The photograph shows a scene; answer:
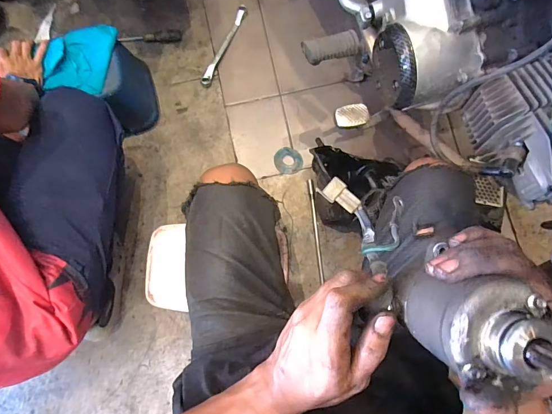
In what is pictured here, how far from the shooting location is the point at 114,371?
78.6 cm

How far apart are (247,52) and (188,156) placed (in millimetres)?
328

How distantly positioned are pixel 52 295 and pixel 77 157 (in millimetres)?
222

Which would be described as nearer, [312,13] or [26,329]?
[26,329]

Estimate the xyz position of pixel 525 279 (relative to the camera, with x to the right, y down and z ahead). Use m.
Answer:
(0.142, 0.041, 0.185)

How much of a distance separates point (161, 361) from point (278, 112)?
679mm

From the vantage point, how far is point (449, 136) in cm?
86.6

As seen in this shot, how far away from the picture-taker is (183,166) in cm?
85.9

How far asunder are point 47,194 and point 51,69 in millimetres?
372

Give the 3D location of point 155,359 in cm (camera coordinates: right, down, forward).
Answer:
(-28.5, 36.1, 78.7)

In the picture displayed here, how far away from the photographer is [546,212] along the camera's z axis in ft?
2.60

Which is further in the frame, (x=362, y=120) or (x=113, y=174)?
(x=113, y=174)

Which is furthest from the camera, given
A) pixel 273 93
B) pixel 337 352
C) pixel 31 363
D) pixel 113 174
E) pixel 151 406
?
pixel 273 93

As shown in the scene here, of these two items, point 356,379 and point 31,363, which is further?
point 31,363

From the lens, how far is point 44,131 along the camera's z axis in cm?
56.6

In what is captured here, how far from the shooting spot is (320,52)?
55.7 cm

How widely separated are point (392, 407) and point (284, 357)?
0.512ft

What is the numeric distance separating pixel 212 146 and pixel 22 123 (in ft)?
1.33

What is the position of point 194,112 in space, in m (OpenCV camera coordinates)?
(-0.212, -0.244, 0.884)

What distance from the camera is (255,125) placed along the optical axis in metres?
0.88

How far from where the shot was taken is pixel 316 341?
0.23 m

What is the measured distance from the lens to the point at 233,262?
506 millimetres

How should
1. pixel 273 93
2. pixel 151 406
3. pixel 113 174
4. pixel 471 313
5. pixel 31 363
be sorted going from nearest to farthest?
pixel 471 313
pixel 31 363
pixel 113 174
pixel 151 406
pixel 273 93
